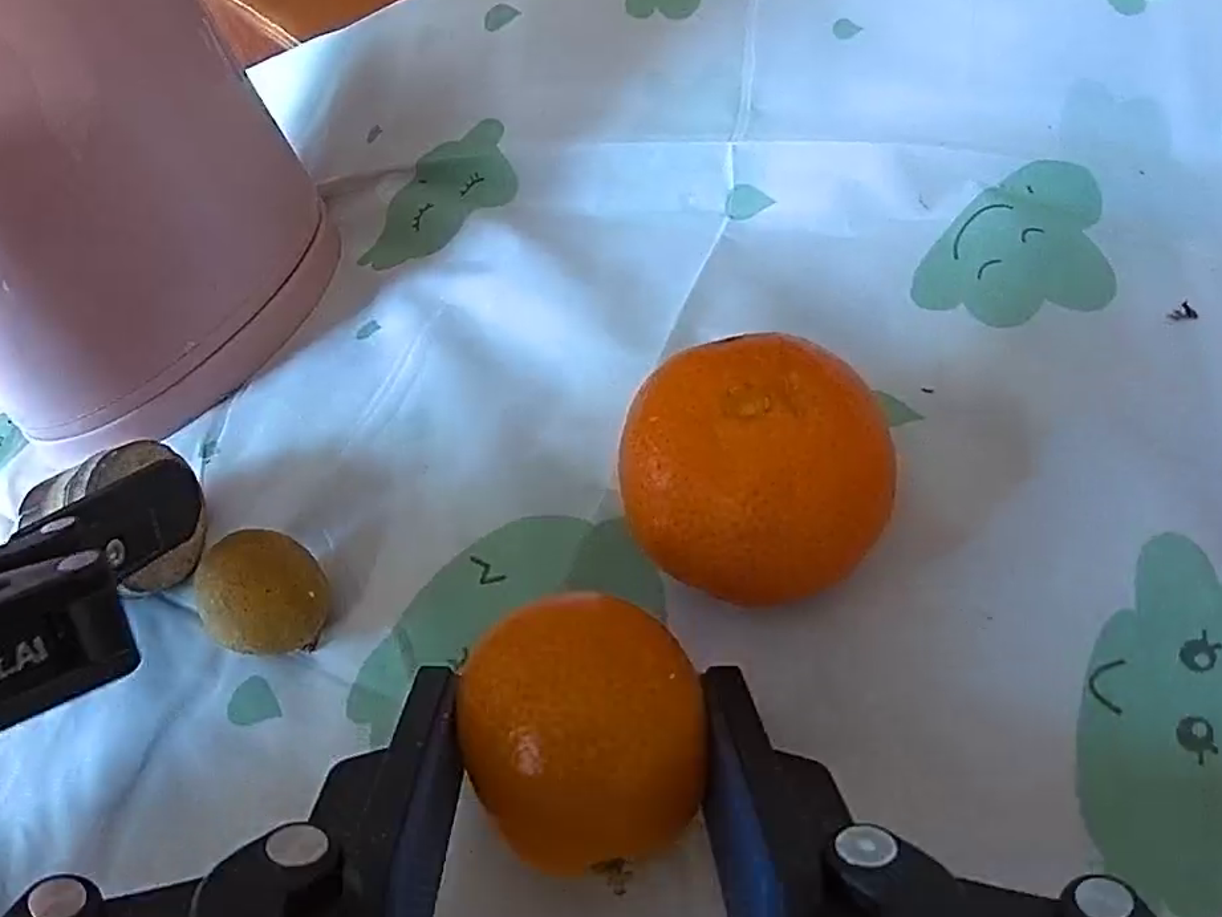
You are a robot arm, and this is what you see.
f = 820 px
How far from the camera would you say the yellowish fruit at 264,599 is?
Around 14.7 cm

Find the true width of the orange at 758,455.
Around 4.4 cm

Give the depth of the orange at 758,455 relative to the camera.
Around 11.9 cm

